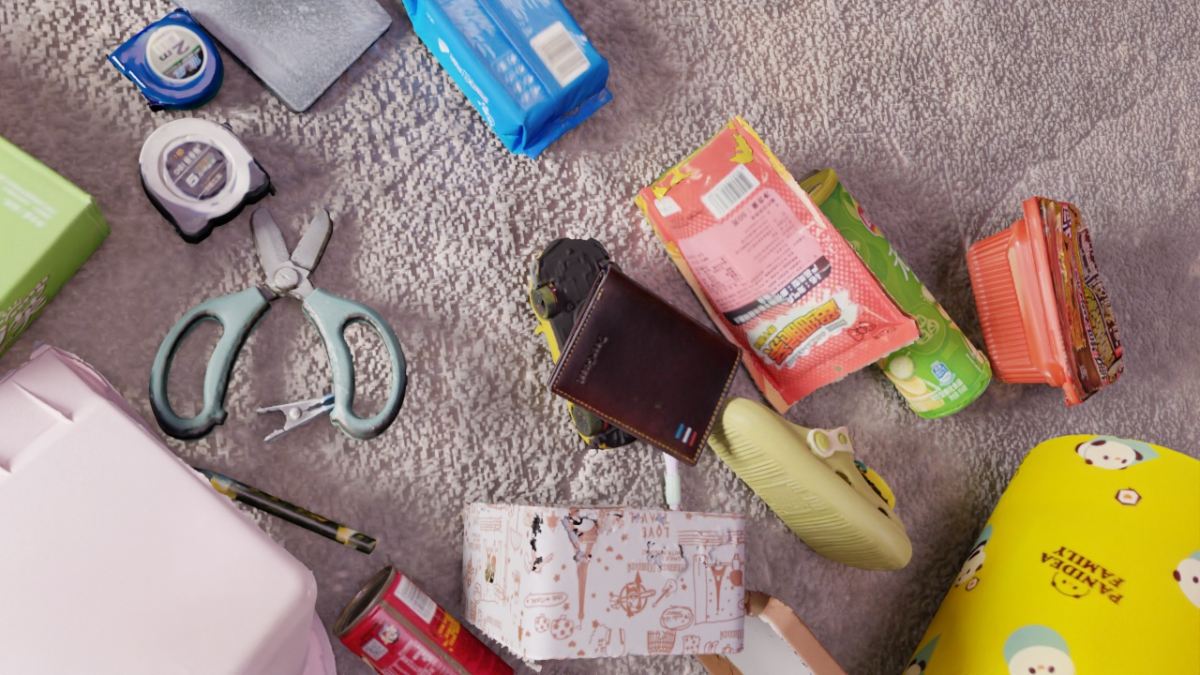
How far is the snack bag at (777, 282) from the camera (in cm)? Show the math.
Edges: (690, 153), (856, 371)
Actual span parallel to the image plane ≈ 20.2 cm
Span in pixels = sqrt((856 - 690)^2 + (371 - 153)^2) = 274 px
Focal length ≈ 860 px
Distance from the camera = focal length * actual span / span in pixels = 860 * 20.2 / 274 = 63.4 cm
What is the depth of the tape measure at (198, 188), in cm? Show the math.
Edges: (165, 123), (230, 220)
Actual span parallel to the image plane ≈ 7.2 cm
Span in pixels = sqrt((230 - 165)^2 + (220 - 123)^2) = 117 px
Distance from the camera = focal length * actual span / span in pixels = 860 * 7.2 / 117 = 52.9 cm
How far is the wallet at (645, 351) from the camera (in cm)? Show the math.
Edges: (575, 322), (724, 399)
Actual span parallel to the image plane ≈ 11.6 cm
Span in pixels = sqrt((724 - 575)^2 + (399 - 322)^2) = 168 px
Distance from the camera = focal length * actual span / span in pixels = 860 * 11.6 / 168 = 59.4 cm
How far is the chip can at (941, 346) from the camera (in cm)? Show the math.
Edges: (800, 181), (976, 397)
Actual span parallel to the image plane ≈ 22.2 cm
Span in pixels = sqrt((976 - 800)^2 + (397 - 181)^2) = 279 px
Distance from the camera = focal length * actual span / span in pixels = 860 * 22.2 / 279 = 68.4 cm
